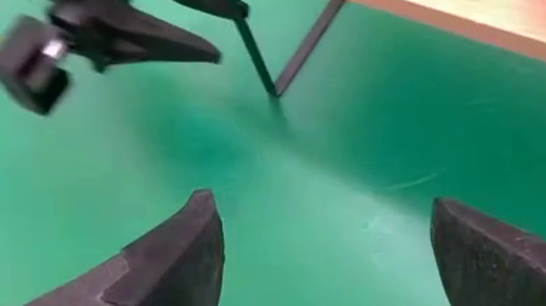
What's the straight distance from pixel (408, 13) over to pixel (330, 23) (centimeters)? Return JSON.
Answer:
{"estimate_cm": 18.5}
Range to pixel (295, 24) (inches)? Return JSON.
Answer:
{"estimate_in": 15.6}
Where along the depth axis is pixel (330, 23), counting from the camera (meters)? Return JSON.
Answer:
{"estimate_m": 0.388}
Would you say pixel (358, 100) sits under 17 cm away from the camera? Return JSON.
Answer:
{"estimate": false}
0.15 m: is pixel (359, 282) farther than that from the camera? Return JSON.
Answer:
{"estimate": true}
